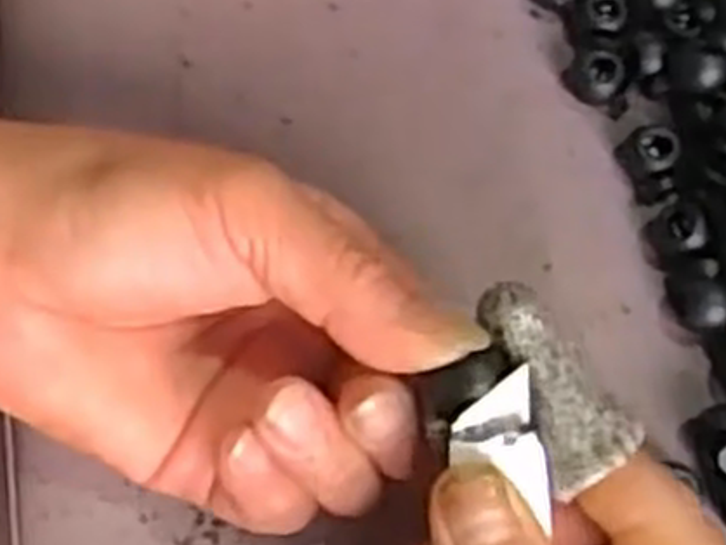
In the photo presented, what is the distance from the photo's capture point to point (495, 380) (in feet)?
0.84

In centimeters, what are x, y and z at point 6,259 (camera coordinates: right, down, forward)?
(-7.4, -0.3, 26.4)

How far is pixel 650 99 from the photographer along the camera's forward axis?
0.36 meters

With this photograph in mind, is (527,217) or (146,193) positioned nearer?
(146,193)

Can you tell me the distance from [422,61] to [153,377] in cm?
13.3

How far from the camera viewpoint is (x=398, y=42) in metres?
0.37

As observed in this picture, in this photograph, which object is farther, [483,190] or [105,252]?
[483,190]

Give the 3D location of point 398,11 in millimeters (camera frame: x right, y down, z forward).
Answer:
(10, -76, 369)

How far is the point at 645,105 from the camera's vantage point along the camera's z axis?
359 millimetres

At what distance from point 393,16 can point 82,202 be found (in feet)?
0.47

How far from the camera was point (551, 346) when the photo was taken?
0.850 feet

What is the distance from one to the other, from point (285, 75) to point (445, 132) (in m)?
0.05

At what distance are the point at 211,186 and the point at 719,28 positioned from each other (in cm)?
16.9

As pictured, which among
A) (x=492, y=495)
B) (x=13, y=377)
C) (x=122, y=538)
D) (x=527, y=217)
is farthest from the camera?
(x=527, y=217)

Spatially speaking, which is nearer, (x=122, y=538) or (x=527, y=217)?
(x=122, y=538)

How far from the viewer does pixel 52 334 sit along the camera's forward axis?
26.9cm

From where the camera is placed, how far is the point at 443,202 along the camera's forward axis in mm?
349

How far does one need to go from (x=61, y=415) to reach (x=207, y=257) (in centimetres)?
5.0

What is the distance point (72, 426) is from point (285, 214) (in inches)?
2.68

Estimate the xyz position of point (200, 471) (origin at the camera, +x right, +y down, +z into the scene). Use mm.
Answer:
(-37, 45, 291)

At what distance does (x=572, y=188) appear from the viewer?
35.4 cm

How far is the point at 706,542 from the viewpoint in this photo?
0.25 m

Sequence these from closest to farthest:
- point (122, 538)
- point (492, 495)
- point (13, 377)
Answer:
point (492, 495) < point (13, 377) < point (122, 538)
